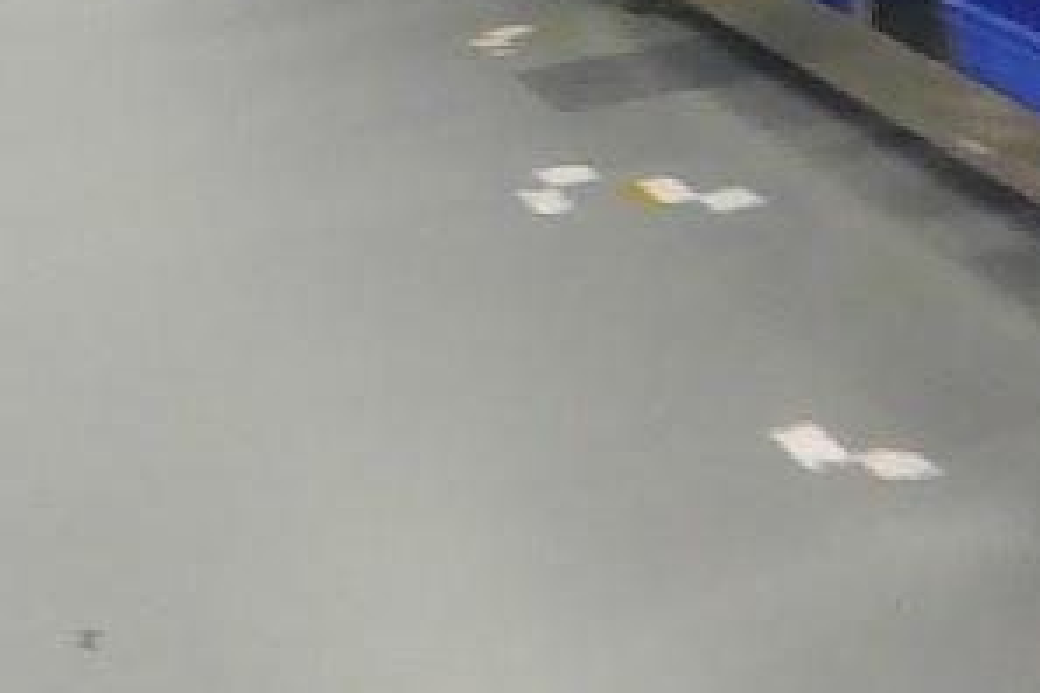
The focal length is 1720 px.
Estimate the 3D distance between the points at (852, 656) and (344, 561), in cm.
45.5
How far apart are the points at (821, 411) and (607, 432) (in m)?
0.220
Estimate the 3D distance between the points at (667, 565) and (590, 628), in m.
0.117
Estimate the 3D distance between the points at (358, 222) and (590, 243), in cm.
29.4
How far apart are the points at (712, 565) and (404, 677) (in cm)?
30.1
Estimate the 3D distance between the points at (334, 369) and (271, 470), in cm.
20.4
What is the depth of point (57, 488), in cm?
167.9
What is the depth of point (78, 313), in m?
1.989
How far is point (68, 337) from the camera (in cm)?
192.0
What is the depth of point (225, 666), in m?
1.433
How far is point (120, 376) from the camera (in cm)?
184.1
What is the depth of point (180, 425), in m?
1.760
